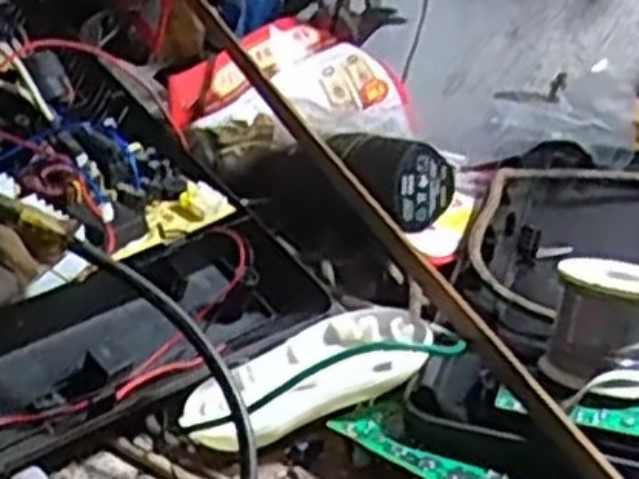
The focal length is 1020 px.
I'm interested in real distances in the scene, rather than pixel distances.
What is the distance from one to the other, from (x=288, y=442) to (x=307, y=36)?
0.46 metres

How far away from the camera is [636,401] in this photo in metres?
0.47

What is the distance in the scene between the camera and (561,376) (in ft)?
1.58

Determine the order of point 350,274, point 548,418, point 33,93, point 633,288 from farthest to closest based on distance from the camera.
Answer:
point 350,274 > point 33,93 > point 633,288 > point 548,418

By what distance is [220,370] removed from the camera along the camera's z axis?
41.2 centimetres

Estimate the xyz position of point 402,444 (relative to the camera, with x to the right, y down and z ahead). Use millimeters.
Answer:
(36, 89, 442)

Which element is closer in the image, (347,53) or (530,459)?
(530,459)

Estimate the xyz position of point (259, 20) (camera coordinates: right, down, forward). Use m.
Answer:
(-0.049, -0.174, 0.829)

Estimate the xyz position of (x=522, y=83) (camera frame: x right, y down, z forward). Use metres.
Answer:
(0.203, -0.155, 1.060)

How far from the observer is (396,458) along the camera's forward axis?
432 mm

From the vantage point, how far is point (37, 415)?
43.0 cm

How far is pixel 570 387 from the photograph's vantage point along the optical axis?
18.81 inches

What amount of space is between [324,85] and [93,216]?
0.39 m

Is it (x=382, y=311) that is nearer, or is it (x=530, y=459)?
(x=530, y=459)

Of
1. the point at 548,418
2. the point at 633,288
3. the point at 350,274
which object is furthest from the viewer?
the point at 350,274

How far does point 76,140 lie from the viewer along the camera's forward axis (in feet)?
1.74

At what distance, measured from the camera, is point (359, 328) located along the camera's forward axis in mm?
500

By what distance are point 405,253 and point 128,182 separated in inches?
5.74

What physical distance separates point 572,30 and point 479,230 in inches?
20.70

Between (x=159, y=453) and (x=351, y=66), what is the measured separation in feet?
1.60

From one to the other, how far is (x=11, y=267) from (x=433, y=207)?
0.822 feet

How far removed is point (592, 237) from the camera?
842 mm

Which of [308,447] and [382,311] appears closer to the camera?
[308,447]
